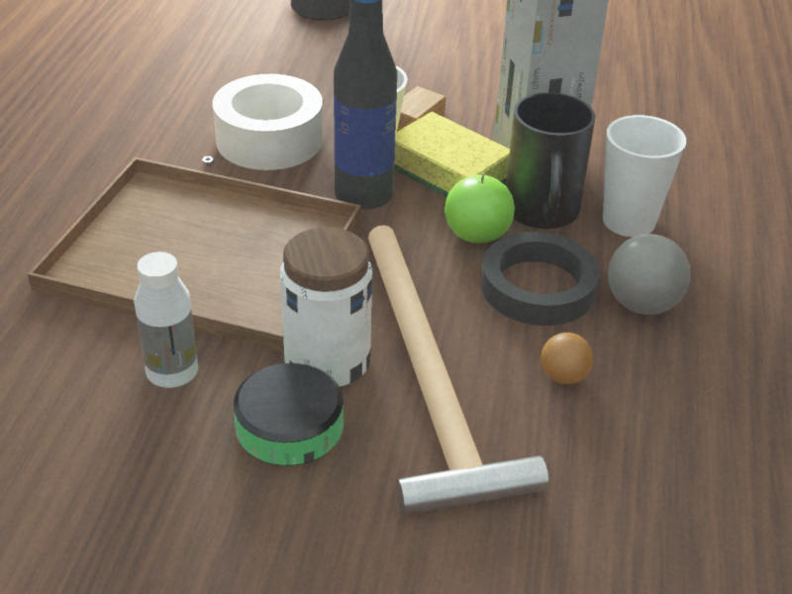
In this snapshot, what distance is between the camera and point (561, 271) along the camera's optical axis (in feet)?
3.442

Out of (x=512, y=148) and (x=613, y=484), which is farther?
(x=512, y=148)

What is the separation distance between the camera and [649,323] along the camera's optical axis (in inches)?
39.26

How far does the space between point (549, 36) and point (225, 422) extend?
47.8cm

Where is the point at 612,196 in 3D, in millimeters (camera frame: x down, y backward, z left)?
(-96, -1073, -208)

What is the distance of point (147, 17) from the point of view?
141.6cm

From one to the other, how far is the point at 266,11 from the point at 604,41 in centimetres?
43.1

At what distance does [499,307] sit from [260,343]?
0.703 feet

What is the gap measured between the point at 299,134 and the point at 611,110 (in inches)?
14.53

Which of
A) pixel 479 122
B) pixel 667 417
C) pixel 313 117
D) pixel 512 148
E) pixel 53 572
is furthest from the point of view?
pixel 479 122

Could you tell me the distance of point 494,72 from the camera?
133.3 cm

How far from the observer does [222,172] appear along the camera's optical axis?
115.8 centimetres

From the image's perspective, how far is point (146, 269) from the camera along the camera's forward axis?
85.7 cm

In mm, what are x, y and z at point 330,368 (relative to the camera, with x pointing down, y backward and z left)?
(58, -902, 53)

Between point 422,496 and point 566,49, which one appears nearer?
point 422,496

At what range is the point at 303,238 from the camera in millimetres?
881

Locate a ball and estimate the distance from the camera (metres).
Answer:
(648, 274), 0.958 metres

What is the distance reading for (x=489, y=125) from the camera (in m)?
1.243
